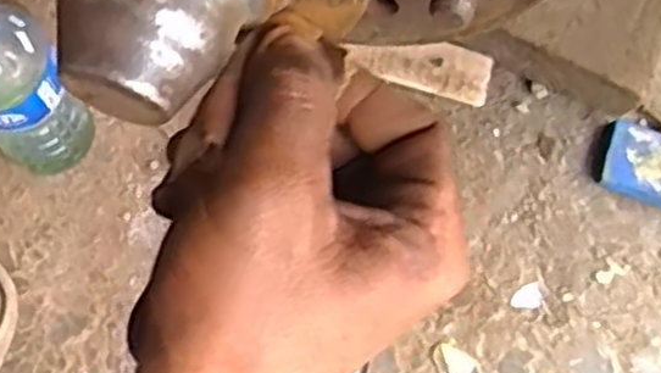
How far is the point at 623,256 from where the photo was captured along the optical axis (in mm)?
672

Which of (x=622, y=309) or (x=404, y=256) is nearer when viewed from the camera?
(x=404, y=256)

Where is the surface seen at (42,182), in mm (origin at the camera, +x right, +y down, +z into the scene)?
(-215, -3, 648)

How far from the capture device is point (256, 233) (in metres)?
0.220

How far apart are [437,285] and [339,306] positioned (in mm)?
32

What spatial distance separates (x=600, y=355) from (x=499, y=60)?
0.238 metres

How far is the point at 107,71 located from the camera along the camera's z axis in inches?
8.91

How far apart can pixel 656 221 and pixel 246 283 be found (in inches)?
21.08

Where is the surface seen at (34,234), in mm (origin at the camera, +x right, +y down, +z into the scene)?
(-217, 35, 640)

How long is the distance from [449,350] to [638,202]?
0.191 metres

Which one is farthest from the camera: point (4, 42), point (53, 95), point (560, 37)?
point (560, 37)

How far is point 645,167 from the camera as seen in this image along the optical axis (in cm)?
67.7

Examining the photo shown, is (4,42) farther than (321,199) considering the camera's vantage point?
Yes

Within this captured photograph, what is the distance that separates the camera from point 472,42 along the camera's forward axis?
689 mm

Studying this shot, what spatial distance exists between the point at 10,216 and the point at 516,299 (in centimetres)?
38.3

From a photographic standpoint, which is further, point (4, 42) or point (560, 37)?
point (560, 37)

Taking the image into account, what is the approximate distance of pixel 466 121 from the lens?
2.271ft

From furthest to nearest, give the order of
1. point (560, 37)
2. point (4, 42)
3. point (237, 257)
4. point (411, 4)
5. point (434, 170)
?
point (560, 37)
point (4, 42)
point (411, 4)
point (434, 170)
point (237, 257)

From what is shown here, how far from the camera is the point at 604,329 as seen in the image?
65.7cm

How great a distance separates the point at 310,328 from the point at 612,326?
1.602ft

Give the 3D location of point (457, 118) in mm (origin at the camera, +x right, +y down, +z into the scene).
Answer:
(101, -54, 692)

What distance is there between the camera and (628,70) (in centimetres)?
64.5

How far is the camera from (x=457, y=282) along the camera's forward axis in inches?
9.84
